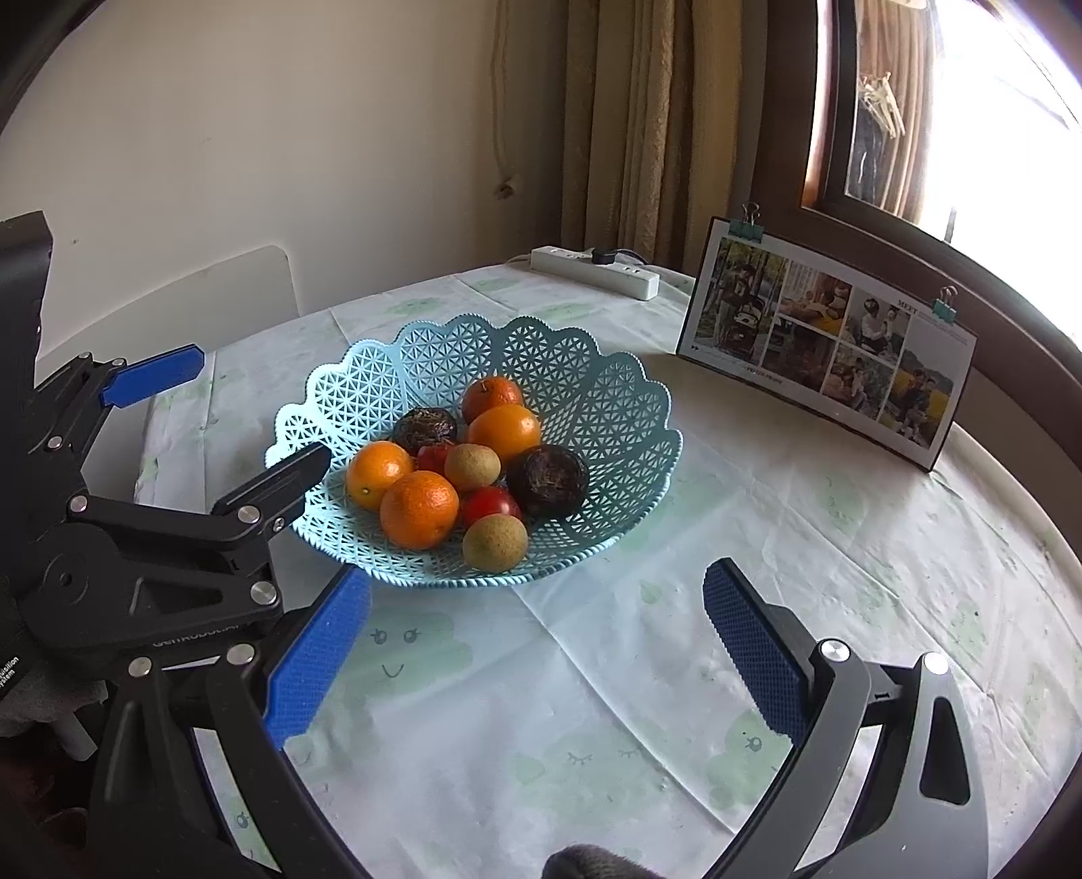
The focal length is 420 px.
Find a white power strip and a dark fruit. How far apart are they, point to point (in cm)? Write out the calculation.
White power strip: pixel (625, 279), depth ~ 49.6 cm
Dark fruit: pixel (546, 477), depth ~ 21.2 cm
Gap in the image plane ~ 25.4 cm
Depth gap = 49.6 - 21.2 = 28.4 cm
Straight-line distance = sqrt(gap in the image plane**2 + depth gap**2) = sqrt(25.4**2 + 28.4**2) = 38.1 cm
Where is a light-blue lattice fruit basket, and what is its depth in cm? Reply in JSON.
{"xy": [595, 404], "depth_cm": 26.7}
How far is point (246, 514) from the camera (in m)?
0.099
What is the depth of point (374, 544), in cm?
18.8
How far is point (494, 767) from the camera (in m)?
0.126
